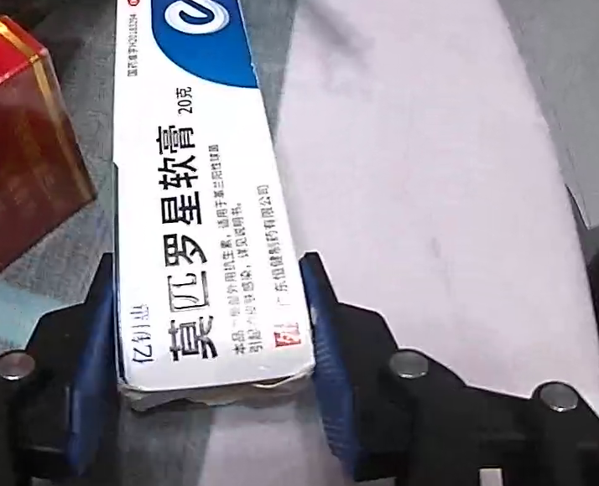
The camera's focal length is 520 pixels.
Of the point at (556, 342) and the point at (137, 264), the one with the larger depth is the point at (556, 342).
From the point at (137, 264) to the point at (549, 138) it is 14.8 cm.
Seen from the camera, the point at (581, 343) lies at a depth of 13.4 cm.
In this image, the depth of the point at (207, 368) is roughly 9.9 cm.
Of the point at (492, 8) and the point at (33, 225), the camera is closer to the point at (33, 225).
